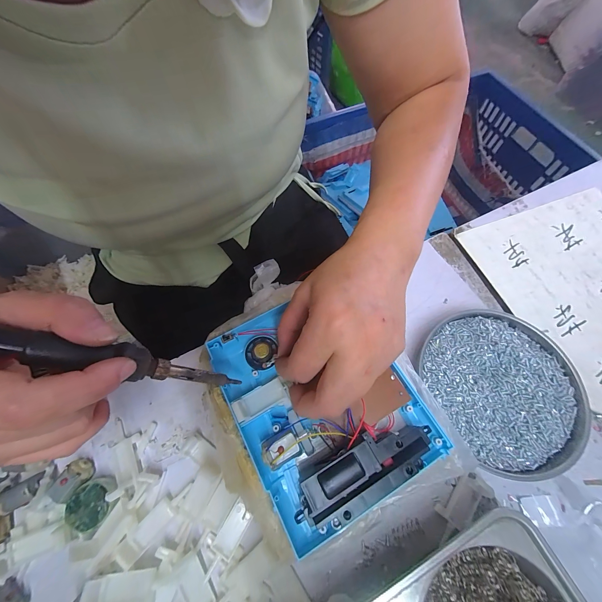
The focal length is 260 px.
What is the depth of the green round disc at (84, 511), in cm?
20.1
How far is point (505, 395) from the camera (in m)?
0.224
